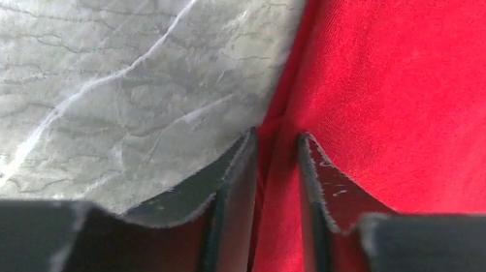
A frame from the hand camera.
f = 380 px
### which way to nudge the arm for the red cloth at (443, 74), left or right
Tell me briefly.
The red cloth? right.

### camera to the red cloth distance pls
Tell me briefly.
Depth: 18.6cm.

